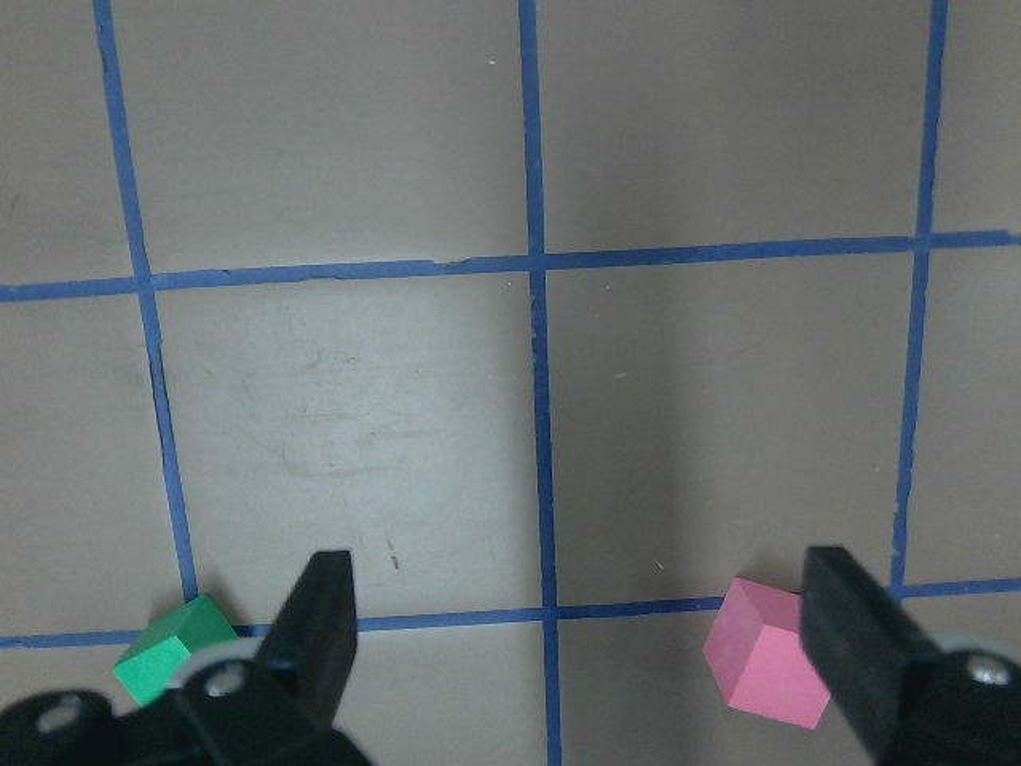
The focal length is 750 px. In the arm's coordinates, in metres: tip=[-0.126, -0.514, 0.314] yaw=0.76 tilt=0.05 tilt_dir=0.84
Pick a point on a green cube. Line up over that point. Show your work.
Green cube: at (197, 626)
Spot straight below the gripper: (528, 341)
Offset right in the image ≈ -0.215 m
Offset up in the image ≈ -0.175 m
Image right, in the arm's axes = (cos(yaw), sin(yaw)) = (cos(0.76), sin(0.76)) = (0.725, 0.689)
Image up, in the arm's axes = (-sin(yaw), cos(yaw)) = (-0.689, 0.725)
Move = offset right × image right + offset up × image up = -0.215 × (0.725, 0.689) + (-0.175) × (-0.689, 0.725) = (-0.035, -0.275) m
Target = tip + move = (-0.126, -0.514) + (-0.035, -0.275) = (-0.161, -0.789) m
Length of the move = √((-0.035)² + (-0.275)²) = 0.277 m
Lined up already (within 0.02 m)? 0.277 ≥ 0.02, so no
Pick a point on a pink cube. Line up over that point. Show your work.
Pink cube: at (763, 671)
Spot straight below the gripper: (528, 341)
Offset right in the image ≈ 0.139 m
Offset up in the image ≈ -0.199 m
Image right, in the arm's axes = (cos(yaw), sin(yaw)) = (cos(0.76), sin(0.76)) = (0.725, 0.689)
Image up, in the arm's axes = (-sin(yaw), cos(yaw)) = (-0.689, 0.725)
Move = offset right × image right + offset up × image up = 0.139 × (0.725, 0.689) + (-0.199) × (-0.689, 0.725) = (0.238, -0.049) m
Target = tip + move = (-0.126, -0.514) + (0.238, -0.049) = (0.112, -0.563) m
Length of the move = √(0.238² + (-0.049)²) = 0.243 m
Lined up already (within 0.02 m)? 0.243 ≥ 0.02, so no
